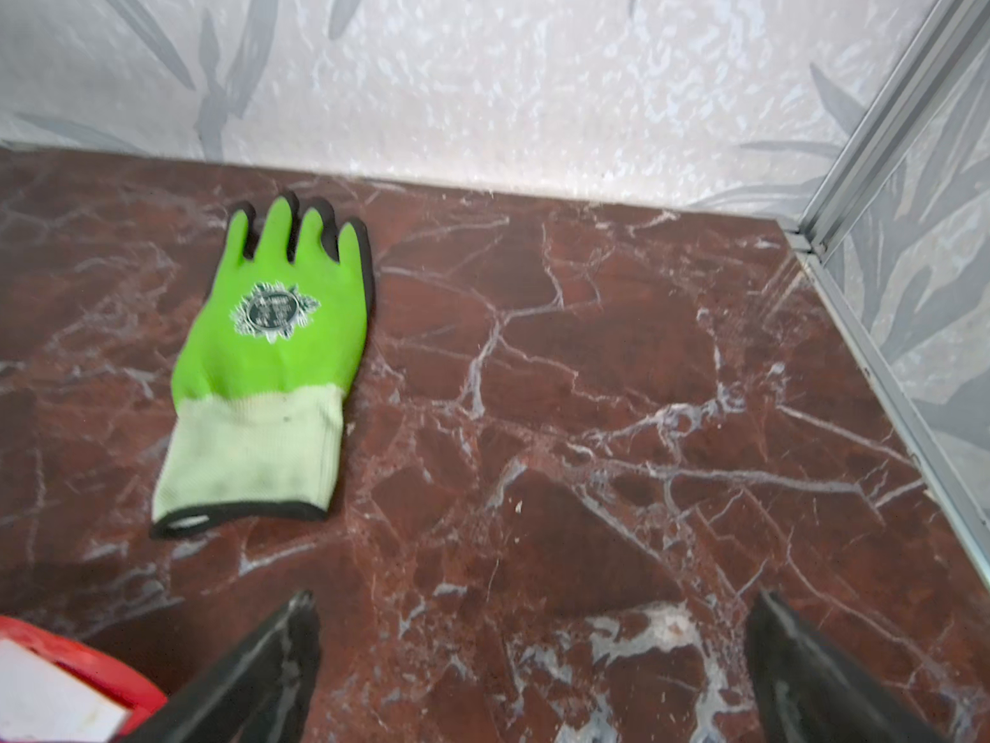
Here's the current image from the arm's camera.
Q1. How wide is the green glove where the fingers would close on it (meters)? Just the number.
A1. 0.093

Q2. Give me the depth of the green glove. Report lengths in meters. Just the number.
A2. 0.263

